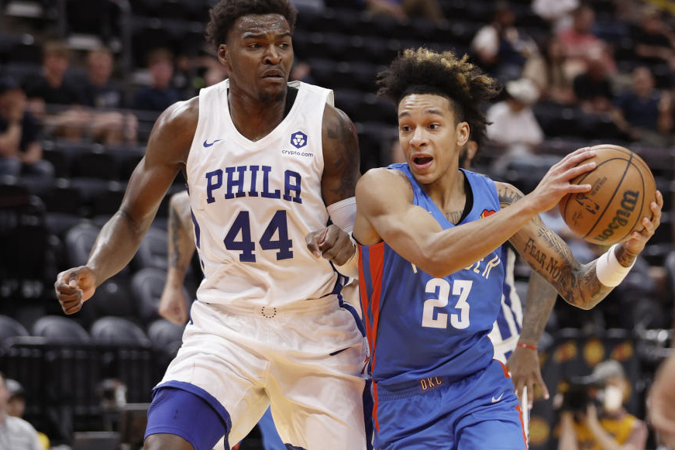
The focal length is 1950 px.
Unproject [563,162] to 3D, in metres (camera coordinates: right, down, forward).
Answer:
(0.75, -0.21, 6.49)

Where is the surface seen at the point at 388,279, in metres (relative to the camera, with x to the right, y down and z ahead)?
(0.19, 0.20, 7.35)

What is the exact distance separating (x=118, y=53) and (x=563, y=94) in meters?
6.75

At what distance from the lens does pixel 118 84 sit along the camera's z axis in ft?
72.4

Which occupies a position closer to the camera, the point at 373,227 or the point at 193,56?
the point at 373,227

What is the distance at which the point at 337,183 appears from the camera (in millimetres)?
7773

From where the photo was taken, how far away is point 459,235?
655 cm

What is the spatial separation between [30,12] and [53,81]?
15.2 feet

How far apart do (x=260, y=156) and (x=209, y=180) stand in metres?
0.22

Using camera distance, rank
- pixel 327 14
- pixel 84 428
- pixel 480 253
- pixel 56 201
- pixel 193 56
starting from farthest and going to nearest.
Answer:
pixel 327 14 > pixel 193 56 > pixel 56 201 > pixel 84 428 > pixel 480 253

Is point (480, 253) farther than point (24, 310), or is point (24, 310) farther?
point (24, 310)

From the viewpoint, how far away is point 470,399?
696 centimetres

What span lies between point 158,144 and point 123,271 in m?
9.24

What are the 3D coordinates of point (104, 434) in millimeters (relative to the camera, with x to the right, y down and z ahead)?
(-1342, 1209, 11204)

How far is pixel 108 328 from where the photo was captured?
15.4 metres

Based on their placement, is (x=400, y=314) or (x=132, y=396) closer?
(x=400, y=314)

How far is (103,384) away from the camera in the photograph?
14.1 m

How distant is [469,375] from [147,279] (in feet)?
30.2

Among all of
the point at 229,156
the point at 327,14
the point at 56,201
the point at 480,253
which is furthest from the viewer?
the point at 327,14

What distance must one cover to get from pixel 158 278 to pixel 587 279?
9.24 m

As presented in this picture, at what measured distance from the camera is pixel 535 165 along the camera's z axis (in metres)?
21.1

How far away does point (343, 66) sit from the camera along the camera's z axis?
24822 mm

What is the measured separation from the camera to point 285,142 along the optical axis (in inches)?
305
